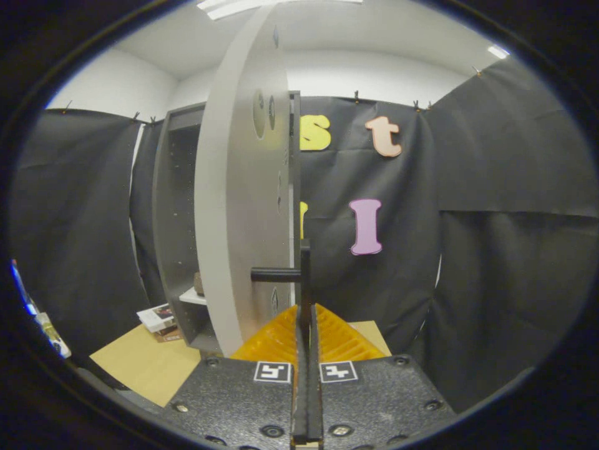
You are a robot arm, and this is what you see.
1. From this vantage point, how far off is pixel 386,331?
roughly 0.942 meters
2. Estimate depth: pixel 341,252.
roughly 0.926 meters
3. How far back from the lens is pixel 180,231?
roughly 0.540 meters
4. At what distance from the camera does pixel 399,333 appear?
roughly 0.932 meters
